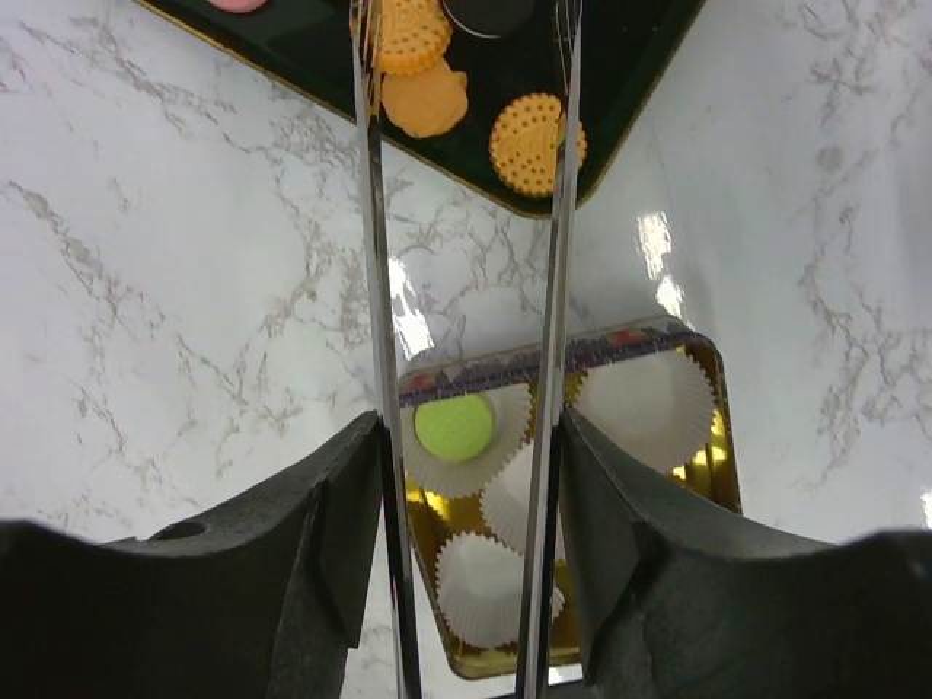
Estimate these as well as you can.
[request] which direction does the dark tray at (296, 40) need to be dragged to reach the green cookie, right or left?
[reply] right
[request] Relative to the dark tray at (296, 40), tell me if the paper cup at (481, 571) is right or left in the image.
[reply] right
[request] On the screen, to get to the dark tray at (296, 40), which vertical direction does the green cookie need to take?
[reply] up
[request] Considering only the image's vertical axis, to reach the paper cup, which way does the dark tray at (296, 40) need to move?
[reply] down
